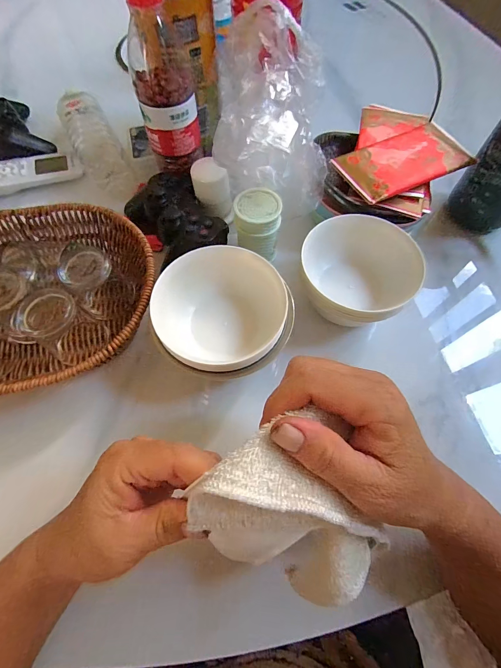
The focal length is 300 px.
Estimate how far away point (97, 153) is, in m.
0.40
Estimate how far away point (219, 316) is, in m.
0.26
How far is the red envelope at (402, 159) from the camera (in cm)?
33.3
